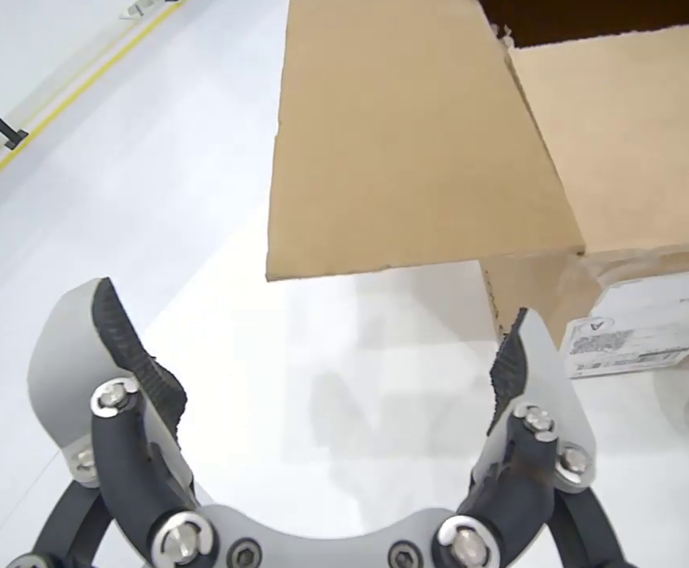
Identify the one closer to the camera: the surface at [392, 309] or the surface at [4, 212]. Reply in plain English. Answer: The surface at [392, 309] is nearer the lens.
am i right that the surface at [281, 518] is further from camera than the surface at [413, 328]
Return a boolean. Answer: false
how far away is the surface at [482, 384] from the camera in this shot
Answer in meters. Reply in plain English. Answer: It's roughly 0.271 m from the lens.
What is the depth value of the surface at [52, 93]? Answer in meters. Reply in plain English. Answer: Roughly 2.147 m.
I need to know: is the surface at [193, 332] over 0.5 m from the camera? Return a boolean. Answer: false
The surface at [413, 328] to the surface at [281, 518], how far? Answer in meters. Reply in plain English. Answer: Looks like 0.165 m.
